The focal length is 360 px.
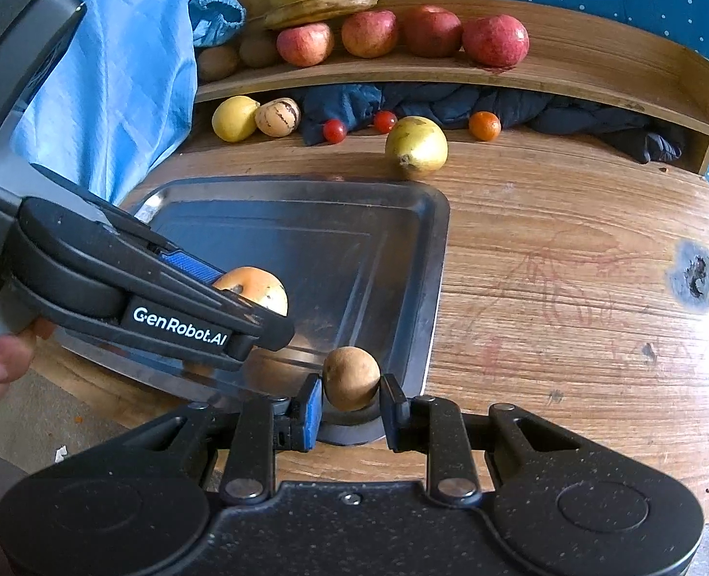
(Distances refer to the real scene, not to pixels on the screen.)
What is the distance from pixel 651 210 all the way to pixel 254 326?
333 mm

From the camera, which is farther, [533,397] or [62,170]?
[62,170]

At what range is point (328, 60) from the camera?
0.367 metres

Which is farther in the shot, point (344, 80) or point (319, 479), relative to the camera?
point (344, 80)

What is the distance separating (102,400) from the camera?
20.3 cm

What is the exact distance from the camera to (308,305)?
23.0 cm

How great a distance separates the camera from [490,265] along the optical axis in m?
0.229

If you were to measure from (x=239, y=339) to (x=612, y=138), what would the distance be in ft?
1.355

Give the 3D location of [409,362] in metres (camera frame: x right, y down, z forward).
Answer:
(0.028, 0.038, 0.180)

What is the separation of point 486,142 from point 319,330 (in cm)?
25.6

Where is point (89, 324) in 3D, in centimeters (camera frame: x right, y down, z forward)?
(-8.5, 1.1, 9.4)

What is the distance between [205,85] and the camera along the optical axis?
1.323 feet

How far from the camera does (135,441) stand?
0.213 ft

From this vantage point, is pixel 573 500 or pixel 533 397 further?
pixel 533 397

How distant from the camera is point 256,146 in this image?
0.388 m

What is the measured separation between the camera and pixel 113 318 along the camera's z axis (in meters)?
0.103

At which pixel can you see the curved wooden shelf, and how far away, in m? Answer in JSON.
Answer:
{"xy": [565, 67], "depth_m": 0.300}

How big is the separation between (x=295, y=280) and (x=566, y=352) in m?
0.180
